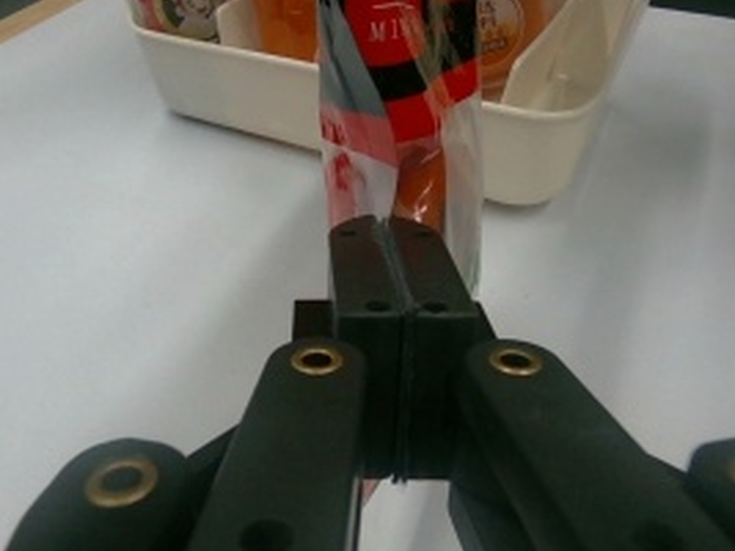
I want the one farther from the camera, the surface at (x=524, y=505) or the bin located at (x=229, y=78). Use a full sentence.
Ranking the surface at (x=524, y=505) and the bin located at (x=229, y=78) by depth, the farther comes out as the bin located at (x=229, y=78).

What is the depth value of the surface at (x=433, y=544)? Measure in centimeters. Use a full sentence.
Looking through the camera, the surface at (x=433, y=544) is about 16.7 centimeters away.

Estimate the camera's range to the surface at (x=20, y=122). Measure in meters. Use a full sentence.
In camera coordinates, the surface at (x=20, y=122) has a depth of 0.318 meters.

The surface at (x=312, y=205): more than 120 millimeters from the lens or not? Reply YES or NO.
YES

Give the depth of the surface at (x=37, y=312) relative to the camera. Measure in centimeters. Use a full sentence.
The surface at (x=37, y=312) appears at a camera distance of 22.4 centimeters.

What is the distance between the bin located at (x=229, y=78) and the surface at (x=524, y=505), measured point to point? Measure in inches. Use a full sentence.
In the real scene, the bin located at (x=229, y=78) and the surface at (x=524, y=505) are separated by 10.0 inches, point to point.

